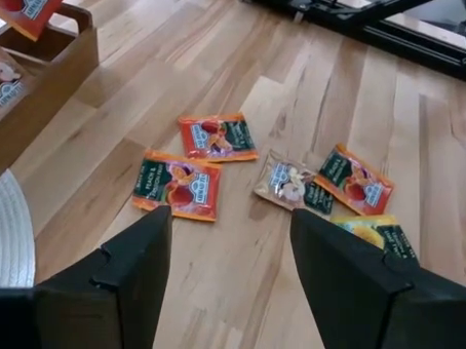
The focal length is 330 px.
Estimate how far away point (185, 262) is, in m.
0.27
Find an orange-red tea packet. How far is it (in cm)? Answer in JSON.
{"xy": [178, 181], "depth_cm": 30.9}
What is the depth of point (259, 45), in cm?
49.1
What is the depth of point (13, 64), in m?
0.30
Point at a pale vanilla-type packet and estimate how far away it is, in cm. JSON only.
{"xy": [284, 186], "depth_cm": 32.6}
